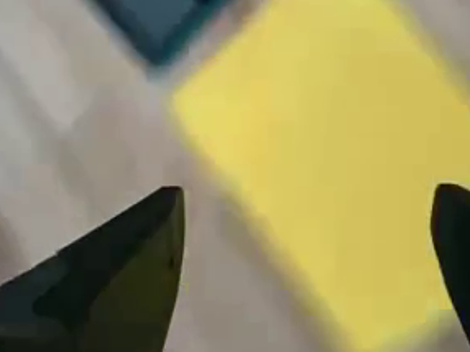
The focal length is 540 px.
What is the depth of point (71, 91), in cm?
37.3
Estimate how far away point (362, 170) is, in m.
0.29
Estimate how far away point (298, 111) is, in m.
0.30
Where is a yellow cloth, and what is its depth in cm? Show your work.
Pixel: (331, 117)
Edge pixels: (253, 228), (460, 78)
Size in the image = √((460 − 253)² + (228 − 78)²) = 256 px
Physical size ≈ 14.4 cm
Distance = focal length × physical size ÷ size in the image = 540 × 14.4 ÷ 256 = 30.4 cm
